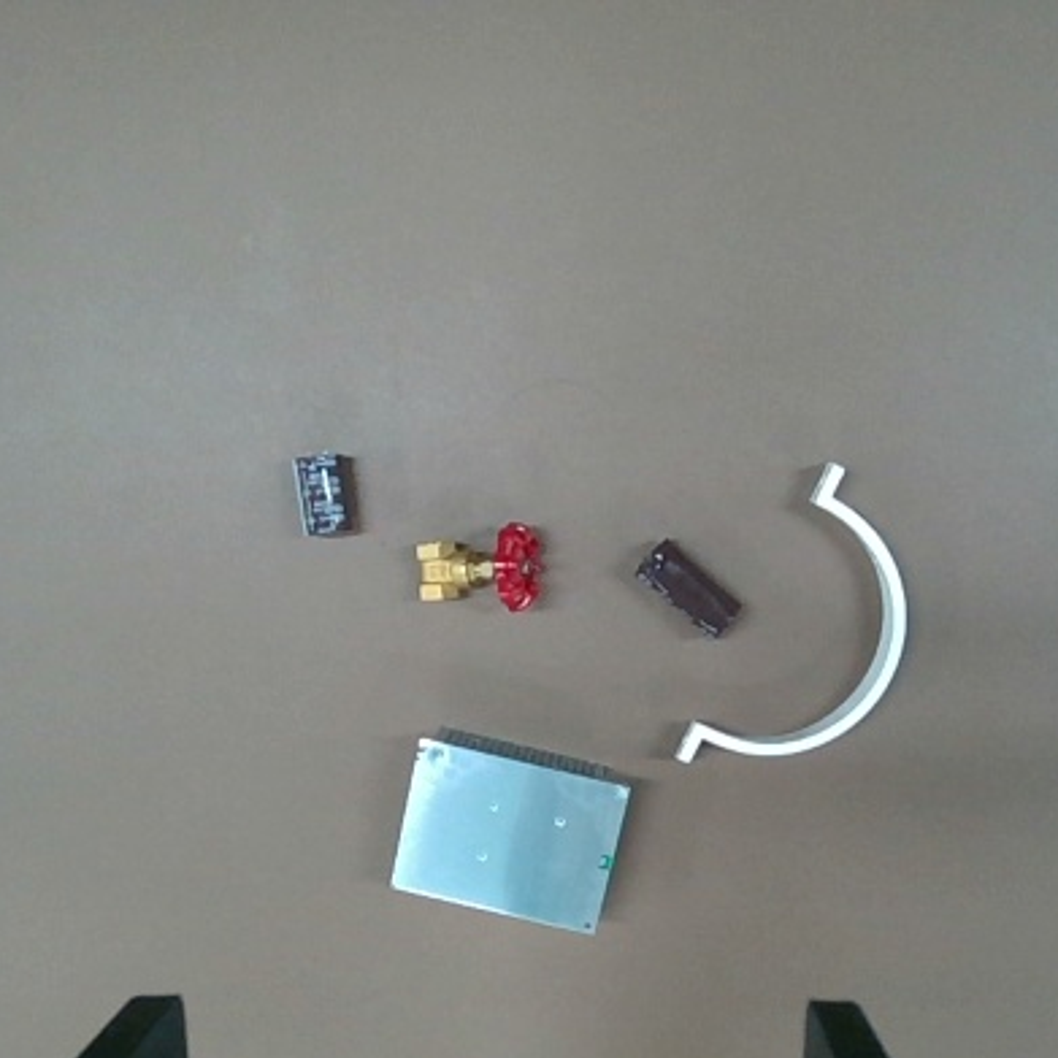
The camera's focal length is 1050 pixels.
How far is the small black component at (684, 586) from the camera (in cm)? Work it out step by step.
Real size ≈ 6.3 cm
Endpoints: (651, 555), (729, 627)
Size in the image = sqrt((729 - 651)^2 + (627 - 555)^2) = 106 px
Depth = focal length * real size / size in the image = 1050 * 6.3 / 106 = 62.4 cm
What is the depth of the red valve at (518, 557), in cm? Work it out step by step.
Real size ≈ 5.1 cm
Endpoints: (518, 523), (518, 610)
Size in the image = 610 - 523 = 87 px
Depth = focal length * real size / size in the image = 1050 * 5.1 / 87 = 61.6 cm
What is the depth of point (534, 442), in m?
0.64
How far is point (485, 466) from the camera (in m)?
0.64
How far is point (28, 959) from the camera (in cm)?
71.2
